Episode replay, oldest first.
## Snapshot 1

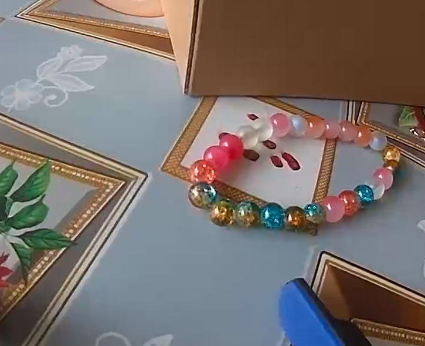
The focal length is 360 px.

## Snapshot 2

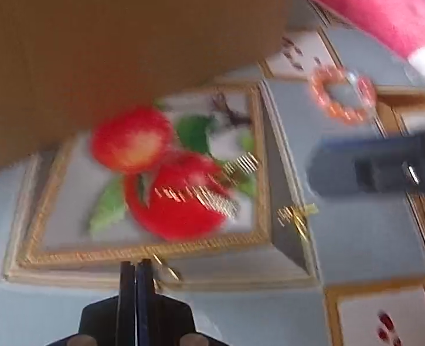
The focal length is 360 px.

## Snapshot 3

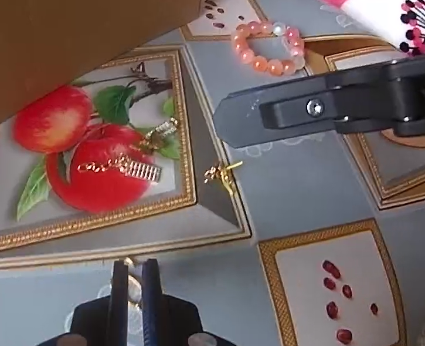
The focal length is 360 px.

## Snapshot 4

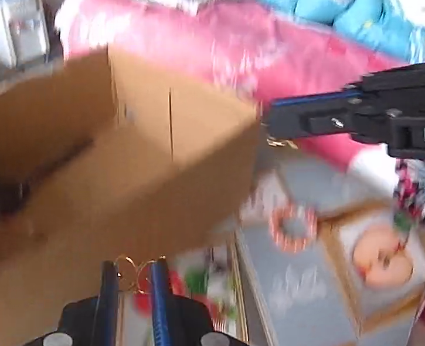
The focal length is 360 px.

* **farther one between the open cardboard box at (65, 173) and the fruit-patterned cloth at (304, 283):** open cardboard box
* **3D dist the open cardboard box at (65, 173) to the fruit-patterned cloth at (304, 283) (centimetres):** 27.5
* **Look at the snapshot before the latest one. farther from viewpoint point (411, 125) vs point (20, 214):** point (20, 214)
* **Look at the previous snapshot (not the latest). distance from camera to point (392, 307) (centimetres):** 14.3
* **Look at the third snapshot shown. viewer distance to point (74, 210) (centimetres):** 14.3
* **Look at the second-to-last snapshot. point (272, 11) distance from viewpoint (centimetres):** 25.3
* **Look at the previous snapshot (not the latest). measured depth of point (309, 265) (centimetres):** 14.8
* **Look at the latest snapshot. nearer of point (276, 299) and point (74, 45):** point (276, 299)
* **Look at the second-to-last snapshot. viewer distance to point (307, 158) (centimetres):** 18.2
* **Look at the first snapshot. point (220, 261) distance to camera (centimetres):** 12.4
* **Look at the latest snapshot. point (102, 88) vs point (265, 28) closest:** point (102, 88)
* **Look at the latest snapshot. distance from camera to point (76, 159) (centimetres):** 39.5
